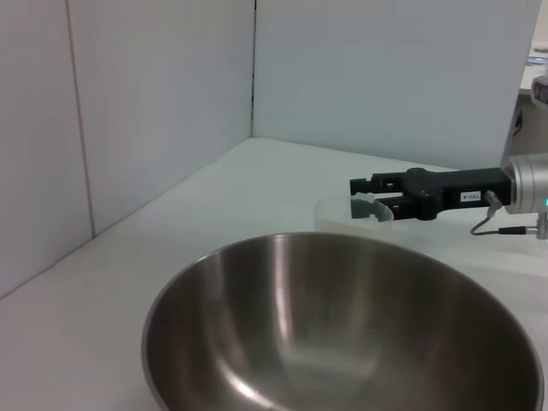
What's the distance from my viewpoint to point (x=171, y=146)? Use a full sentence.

The distance between the lens and point (x=171, y=146) is 67.1cm.

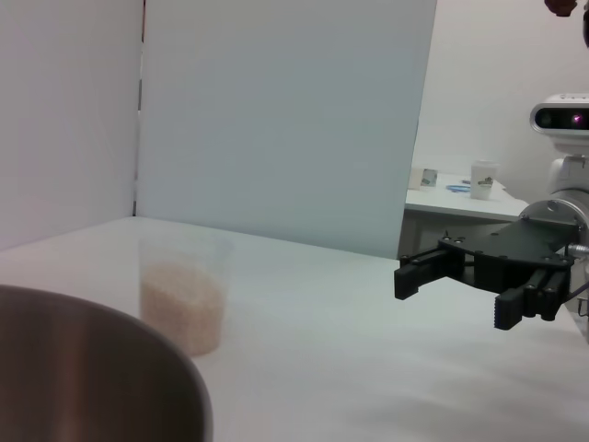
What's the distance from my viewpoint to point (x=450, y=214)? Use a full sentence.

The distance between the lens and point (x=450, y=214) is 158.9cm.

